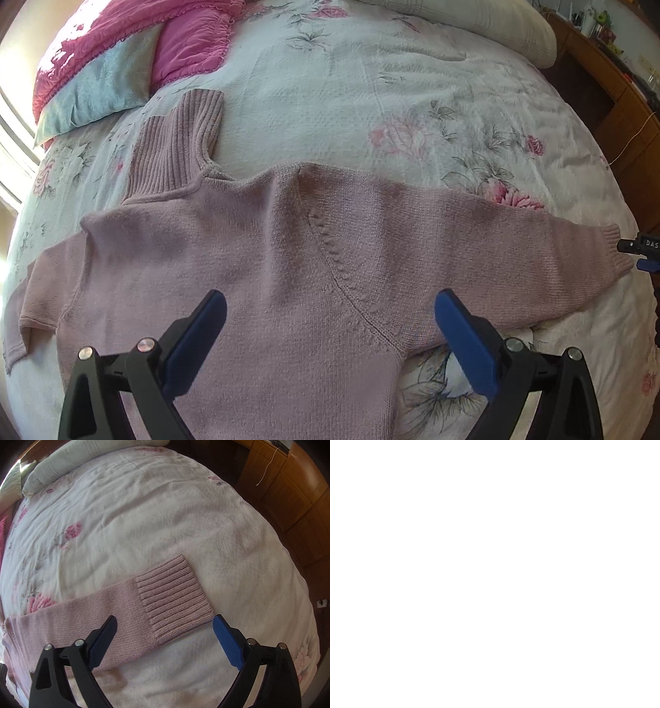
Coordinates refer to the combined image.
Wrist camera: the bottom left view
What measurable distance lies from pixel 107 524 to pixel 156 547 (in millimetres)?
108

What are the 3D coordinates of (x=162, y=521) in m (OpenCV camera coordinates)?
(-0.005, -0.095, 0.187)

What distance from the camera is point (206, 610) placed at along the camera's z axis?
0.138 metres

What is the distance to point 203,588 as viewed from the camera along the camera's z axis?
0.488 feet

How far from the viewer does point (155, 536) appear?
0.179 m

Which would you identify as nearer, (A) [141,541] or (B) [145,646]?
(B) [145,646]

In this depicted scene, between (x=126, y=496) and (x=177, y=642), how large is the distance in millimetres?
267

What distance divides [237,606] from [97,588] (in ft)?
0.621

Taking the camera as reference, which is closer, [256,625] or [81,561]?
[256,625]

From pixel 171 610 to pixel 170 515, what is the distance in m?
0.148

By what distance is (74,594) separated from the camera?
0.518ft

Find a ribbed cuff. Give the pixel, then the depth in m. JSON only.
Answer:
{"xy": [175, 592], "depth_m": 0.148}

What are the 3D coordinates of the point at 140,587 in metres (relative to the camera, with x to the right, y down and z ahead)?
(-0.031, 0.008, 0.154)

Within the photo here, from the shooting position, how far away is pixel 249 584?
147 millimetres

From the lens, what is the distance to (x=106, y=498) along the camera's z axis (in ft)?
0.682

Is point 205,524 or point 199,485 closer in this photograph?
point 205,524

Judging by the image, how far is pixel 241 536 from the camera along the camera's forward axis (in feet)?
0.558

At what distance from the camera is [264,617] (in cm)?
13.6
